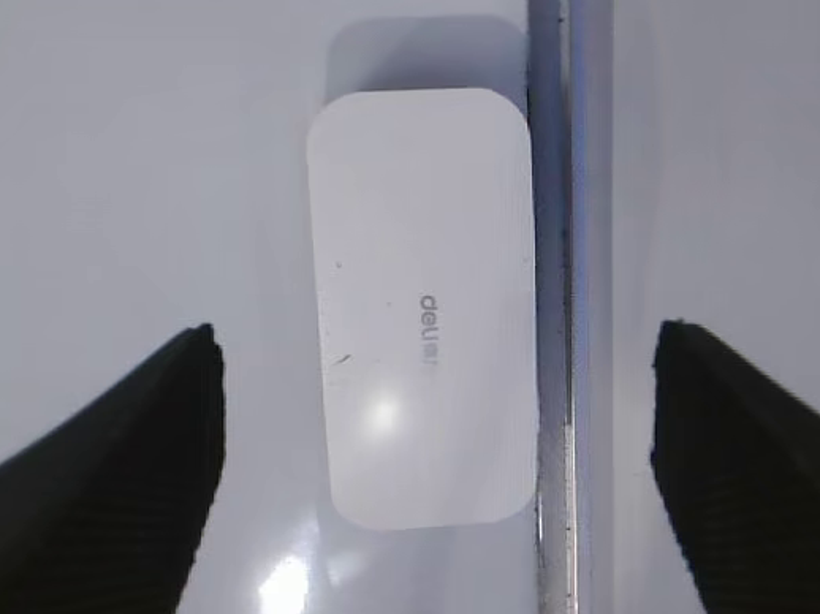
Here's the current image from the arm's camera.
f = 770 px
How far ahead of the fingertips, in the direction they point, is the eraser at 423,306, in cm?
10.7
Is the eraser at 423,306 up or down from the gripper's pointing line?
down
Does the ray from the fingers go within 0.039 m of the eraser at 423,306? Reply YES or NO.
NO
